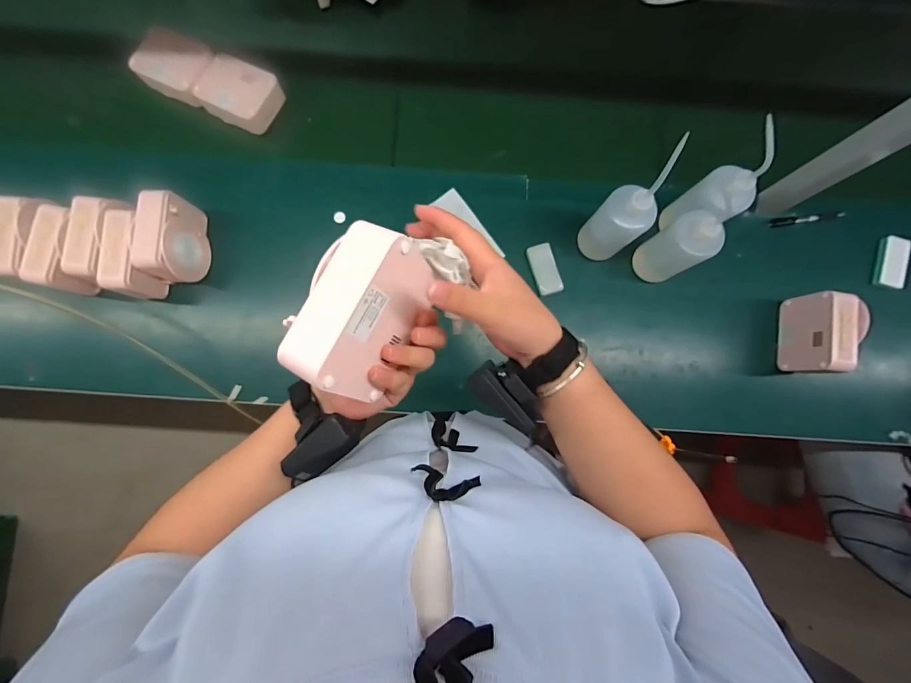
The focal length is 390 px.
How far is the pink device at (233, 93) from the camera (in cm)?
71.0
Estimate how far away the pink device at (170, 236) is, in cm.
64.3
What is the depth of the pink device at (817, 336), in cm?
66.0
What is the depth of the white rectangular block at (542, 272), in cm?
69.3
